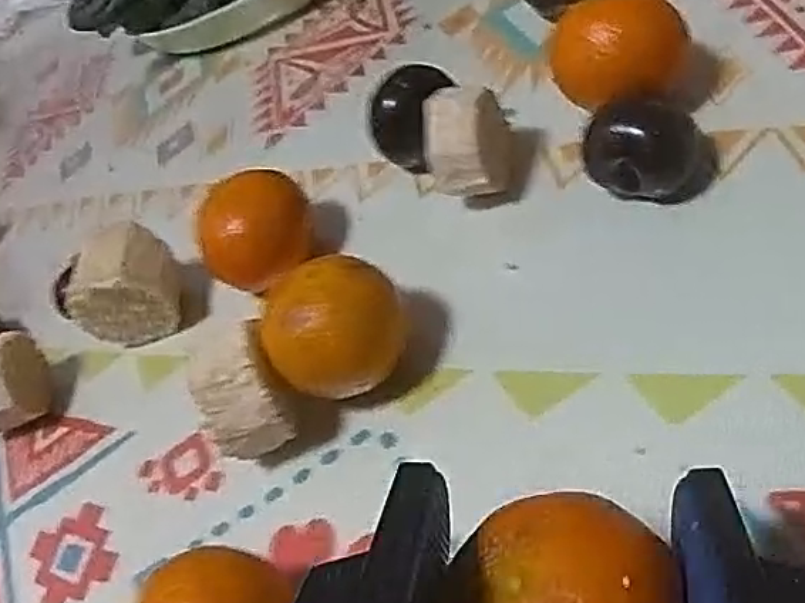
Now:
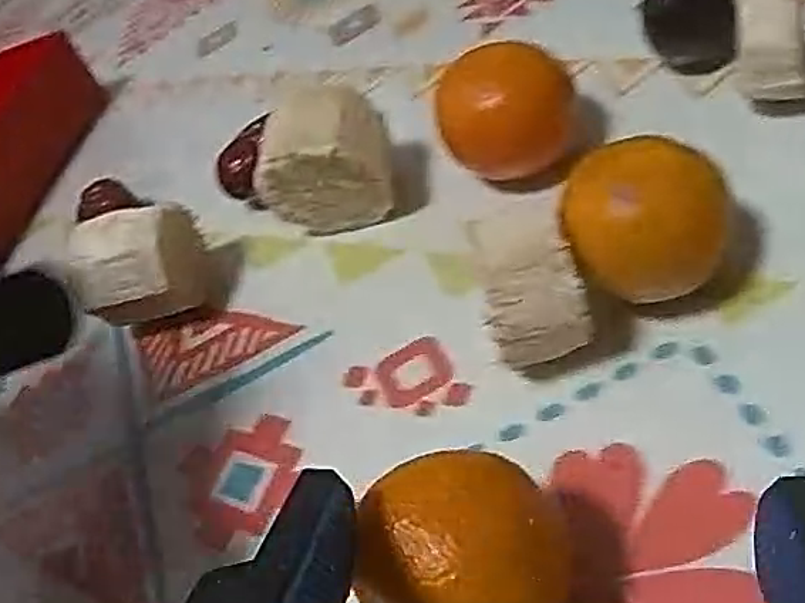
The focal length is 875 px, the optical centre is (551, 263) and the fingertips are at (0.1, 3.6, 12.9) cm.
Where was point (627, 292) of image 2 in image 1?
[321, 391]
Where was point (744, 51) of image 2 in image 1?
[433, 159]
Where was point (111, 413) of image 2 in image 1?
out of view
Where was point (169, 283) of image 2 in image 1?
[13, 401]
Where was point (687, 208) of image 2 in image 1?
[355, 316]
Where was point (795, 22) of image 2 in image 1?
[475, 124]
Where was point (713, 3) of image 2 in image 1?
[418, 113]
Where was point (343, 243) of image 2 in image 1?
[146, 354]
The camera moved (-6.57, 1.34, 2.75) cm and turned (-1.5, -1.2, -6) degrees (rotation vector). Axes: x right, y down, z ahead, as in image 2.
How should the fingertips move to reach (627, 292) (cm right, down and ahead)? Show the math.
Same point in image 1: (321, 391)
Lens distortion: small
With the camera's turn undone = (321, 391) rotated by (1.5, 1.2, 6) degrees = (330, 344)
Parallax in x = 330 - 627 = -297 px
Pixels from centre = 330 - 551 = -221 px
Depth = (focal length * move right - pixels from centre * move ahead) / parallax = (875 * (-6.57) - (-221) * 2.75) / (-297) = (-5748.75 - (-607.75)) / (-297) = -5141 / (-297) = 17.3 cm
Right of the camera = (x - centre x) * depth / focal length = (627 - 551) * 17.3 / 875 = 1.5 cm
Down from the camera = (y - centre y) * depth / focal length = (292 - 263) * 17.3 / 875 = 0.6 cm
From the fingertips = (right, down, depth) - fingertips = (1.5, 0.6, 17.3) - (0.1, 3.6, 12.9) = (1.4, -3.0, 4.4) cm
Would closing now pinch that exact spot? no
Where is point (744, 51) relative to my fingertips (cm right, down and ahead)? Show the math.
Same point in image 1: (433, 159)
Lens distortion: small
With the camera's turn undone = (433, 159) rotated by (1.5, 1.2, 6) degrees = (464, 125)
Parallax in x = 464 - 744 = -280 px
Pixels from centre = 464 - 551 = -87 px
Depth = (focal length * move right - pixels from centre * move ahead) / parallax = (875 * (-6.57) - (-87) * 2.75) / (-280) = (-5748.75 - (-239.25)) / (-280) = -5509.5 / (-280) = 19.7 cm
Right of the camera ≈ 4.5 cm
Down from the camera ≈ -5.0 cm
From the fingertips = (right, down, depth) - fingertips = (4.5, -5.0, 19.7) - (0.1, 3.6, 12.9) = (4.4, -8.6, 6.8) cm
Would closing now pinch that exact spot? no
